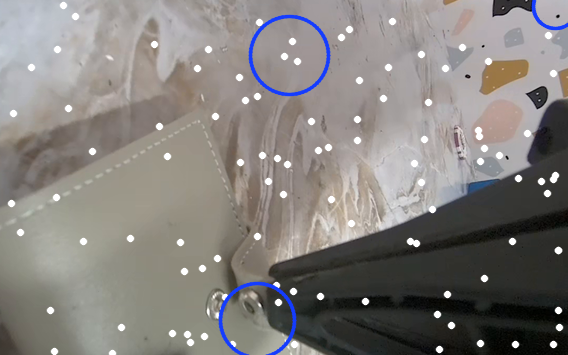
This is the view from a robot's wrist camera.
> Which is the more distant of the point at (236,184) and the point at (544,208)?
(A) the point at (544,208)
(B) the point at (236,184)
B
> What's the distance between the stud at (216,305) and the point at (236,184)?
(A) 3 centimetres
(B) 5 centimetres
B
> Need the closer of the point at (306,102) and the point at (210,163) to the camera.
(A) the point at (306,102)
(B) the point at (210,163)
B
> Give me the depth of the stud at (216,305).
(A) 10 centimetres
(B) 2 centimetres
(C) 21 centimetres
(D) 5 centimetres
A
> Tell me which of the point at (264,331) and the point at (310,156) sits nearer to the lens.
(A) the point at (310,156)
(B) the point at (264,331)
B
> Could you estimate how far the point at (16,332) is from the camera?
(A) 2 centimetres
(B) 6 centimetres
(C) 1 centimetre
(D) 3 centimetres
B
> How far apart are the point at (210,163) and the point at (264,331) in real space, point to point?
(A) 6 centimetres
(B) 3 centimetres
A
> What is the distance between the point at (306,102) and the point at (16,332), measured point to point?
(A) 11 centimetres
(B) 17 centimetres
B
